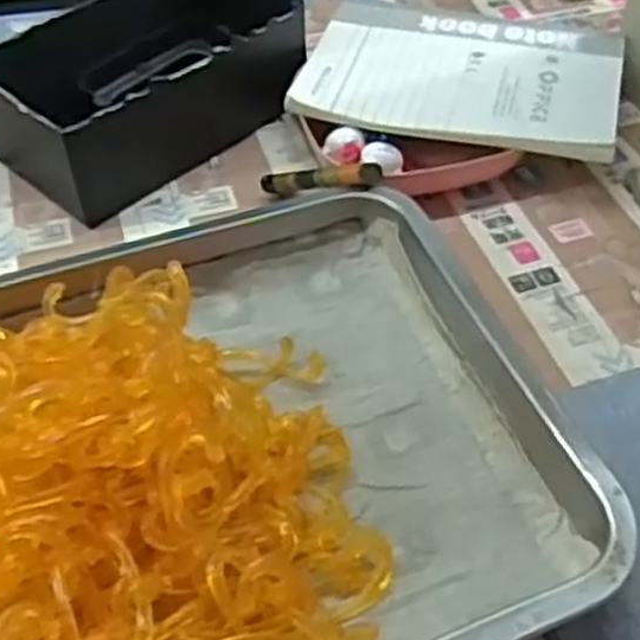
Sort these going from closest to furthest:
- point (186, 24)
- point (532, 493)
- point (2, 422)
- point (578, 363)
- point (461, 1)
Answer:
1. point (2, 422)
2. point (532, 493)
3. point (578, 363)
4. point (186, 24)
5. point (461, 1)

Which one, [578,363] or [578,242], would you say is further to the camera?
[578,242]

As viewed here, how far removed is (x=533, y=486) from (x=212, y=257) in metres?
0.199

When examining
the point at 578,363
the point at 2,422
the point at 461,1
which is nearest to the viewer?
the point at 2,422

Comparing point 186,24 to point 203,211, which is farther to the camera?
point 186,24

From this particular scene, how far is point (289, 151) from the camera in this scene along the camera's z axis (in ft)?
1.870

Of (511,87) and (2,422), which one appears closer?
(2,422)

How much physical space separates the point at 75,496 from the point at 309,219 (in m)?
0.201

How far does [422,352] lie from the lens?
1.481ft

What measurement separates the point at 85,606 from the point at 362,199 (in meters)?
0.250

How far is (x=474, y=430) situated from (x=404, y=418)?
33 mm

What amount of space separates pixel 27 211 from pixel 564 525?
34.7 cm

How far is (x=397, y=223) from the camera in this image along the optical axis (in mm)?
480

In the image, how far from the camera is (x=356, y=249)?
497 mm

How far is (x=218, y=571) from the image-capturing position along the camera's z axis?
34.0 cm

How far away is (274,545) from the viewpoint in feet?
1.173

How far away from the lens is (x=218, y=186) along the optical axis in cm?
54.8

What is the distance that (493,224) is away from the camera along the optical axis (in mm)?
519

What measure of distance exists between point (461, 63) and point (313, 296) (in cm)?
19.3

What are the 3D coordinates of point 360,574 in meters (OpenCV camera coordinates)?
(0.017, 0.102, 0.374)

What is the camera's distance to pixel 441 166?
0.530m

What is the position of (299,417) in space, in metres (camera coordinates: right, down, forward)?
(-0.009, 0.042, 0.401)

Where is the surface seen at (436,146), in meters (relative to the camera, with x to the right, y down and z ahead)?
(0.070, -0.105, 0.539)
